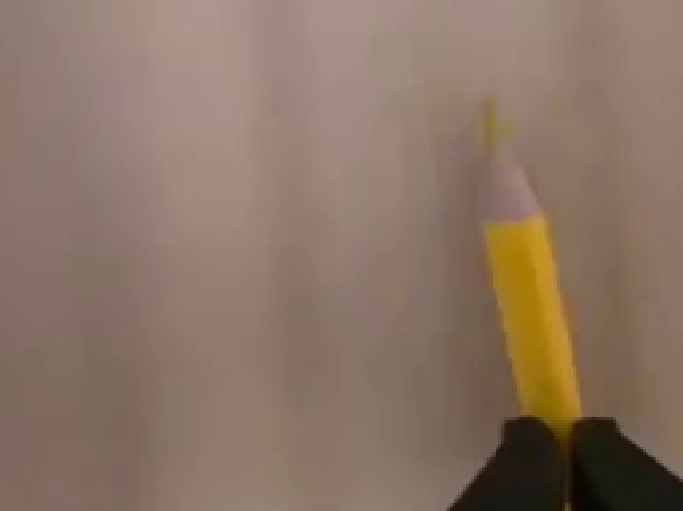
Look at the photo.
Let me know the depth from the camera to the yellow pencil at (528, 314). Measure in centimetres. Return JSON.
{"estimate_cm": 10}

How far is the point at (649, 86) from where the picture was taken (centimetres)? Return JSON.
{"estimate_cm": 10}

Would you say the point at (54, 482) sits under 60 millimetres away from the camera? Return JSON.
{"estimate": false}

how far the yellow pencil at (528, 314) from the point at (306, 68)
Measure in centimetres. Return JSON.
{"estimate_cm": 4}

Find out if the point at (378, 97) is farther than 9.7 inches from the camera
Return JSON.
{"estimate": false}

